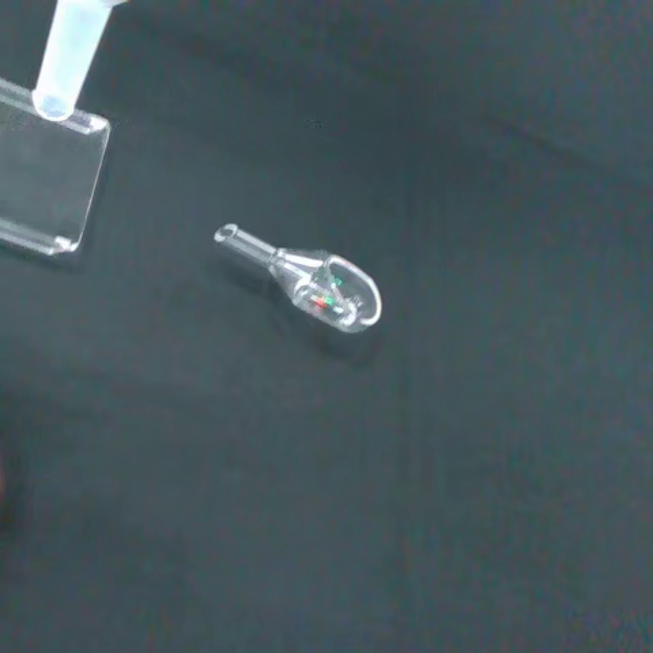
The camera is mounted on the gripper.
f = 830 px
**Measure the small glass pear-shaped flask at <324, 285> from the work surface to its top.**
2.1 centimetres

